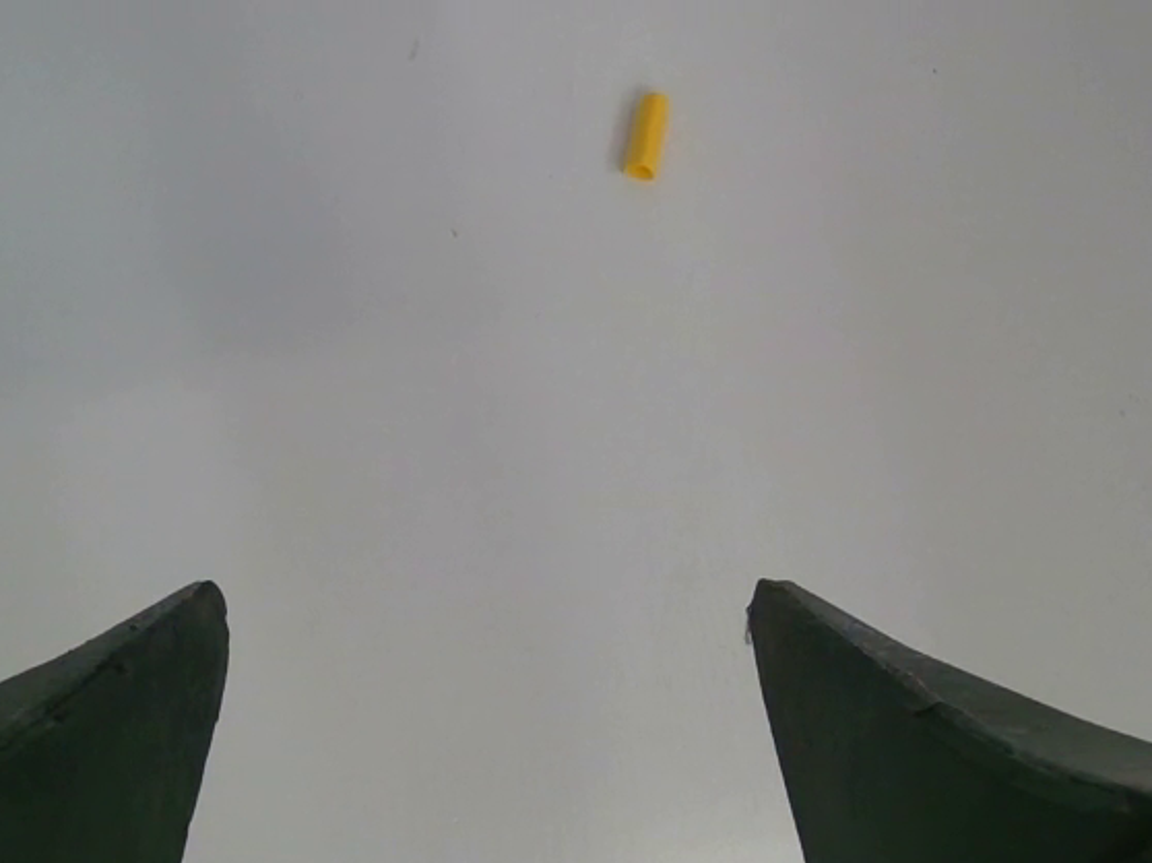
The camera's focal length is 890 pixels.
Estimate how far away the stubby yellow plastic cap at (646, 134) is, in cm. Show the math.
Real span ≈ 3.4 cm
Edges: (638, 178), (655, 93)
Span in the image = √((655 − 638)² + (178 − 93)²) = 87 px
Distance = focal length × real span / span in the image = 890 × 3.4 / 87 = 34.8 cm
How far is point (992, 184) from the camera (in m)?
0.352
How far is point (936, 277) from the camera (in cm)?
34.8
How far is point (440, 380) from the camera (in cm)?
33.3
